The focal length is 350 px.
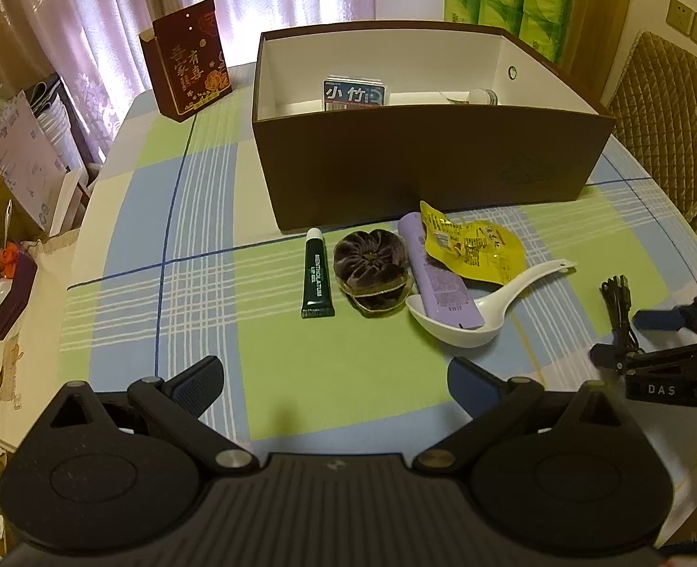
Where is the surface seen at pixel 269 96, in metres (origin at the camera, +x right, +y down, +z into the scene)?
(-0.091, -0.221, 0.359)

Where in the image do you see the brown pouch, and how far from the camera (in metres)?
(372, 270), 0.246 metres

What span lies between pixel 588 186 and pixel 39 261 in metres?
1.17

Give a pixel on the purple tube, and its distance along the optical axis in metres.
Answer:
(440, 276), 0.253 metres

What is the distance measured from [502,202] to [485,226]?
0.158 feet

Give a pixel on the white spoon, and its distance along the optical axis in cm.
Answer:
(496, 311), 24.1 cm

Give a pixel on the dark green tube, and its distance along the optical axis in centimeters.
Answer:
(317, 278), 27.4 centimeters

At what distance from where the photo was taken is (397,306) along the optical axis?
10.13 inches

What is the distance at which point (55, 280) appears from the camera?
2.010 ft

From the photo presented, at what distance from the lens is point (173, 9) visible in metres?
0.87

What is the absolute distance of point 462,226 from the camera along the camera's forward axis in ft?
0.93

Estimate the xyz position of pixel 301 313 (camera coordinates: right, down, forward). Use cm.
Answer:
(-3.6, 2.3, 26.6)

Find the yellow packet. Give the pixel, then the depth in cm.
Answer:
(472, 249), 27.1 cm

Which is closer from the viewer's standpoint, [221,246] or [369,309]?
[369,309]

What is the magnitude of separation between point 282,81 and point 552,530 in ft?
1.61

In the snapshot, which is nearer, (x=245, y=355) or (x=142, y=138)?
(x=245, y=355)

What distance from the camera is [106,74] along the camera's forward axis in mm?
974

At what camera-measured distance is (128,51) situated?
3.068 ft

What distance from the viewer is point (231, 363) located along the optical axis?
244 millimetres

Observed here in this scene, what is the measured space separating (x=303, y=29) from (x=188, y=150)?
0.21m

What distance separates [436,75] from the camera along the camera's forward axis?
0.42m

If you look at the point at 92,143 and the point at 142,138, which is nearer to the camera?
the point at 142,138

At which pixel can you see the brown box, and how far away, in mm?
(435, 165), 267 mm
